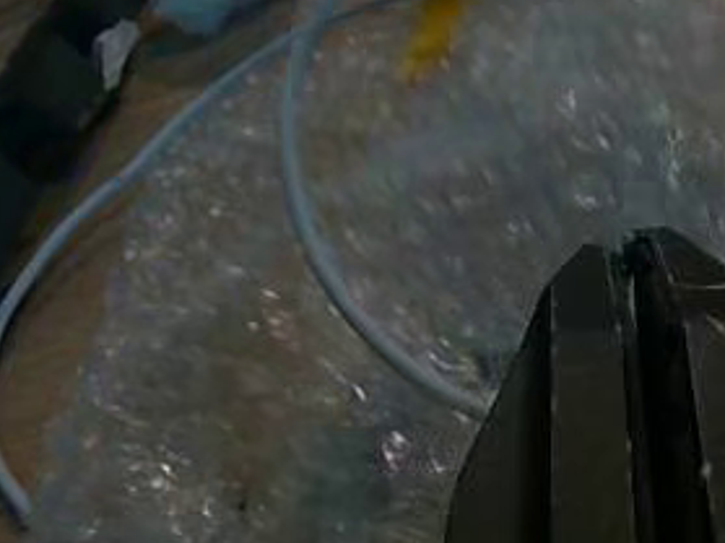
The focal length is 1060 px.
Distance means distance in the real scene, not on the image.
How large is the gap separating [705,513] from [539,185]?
0.14 m

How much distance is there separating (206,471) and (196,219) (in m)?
0.08

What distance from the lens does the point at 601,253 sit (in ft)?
0.32

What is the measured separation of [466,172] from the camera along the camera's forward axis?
0.22m

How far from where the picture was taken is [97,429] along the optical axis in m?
0.23

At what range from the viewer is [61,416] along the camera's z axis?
0.798ft

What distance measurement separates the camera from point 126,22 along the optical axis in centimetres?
36.2

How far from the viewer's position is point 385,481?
0.633ft

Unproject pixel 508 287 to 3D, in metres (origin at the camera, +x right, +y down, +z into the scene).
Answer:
(0.027, 0.003, 0.197)

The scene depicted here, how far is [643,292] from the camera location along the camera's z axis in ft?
0.31

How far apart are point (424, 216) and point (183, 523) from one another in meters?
0.07

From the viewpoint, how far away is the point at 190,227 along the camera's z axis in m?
0.27

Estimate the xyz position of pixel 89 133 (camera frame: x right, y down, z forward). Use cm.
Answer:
(-8.4, -4.4, 34.6)

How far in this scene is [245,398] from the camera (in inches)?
8.74

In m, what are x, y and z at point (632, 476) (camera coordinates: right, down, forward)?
(0.018, 0.014, 0.073)

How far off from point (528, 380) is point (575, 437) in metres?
0.01

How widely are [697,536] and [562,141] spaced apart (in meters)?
0.15
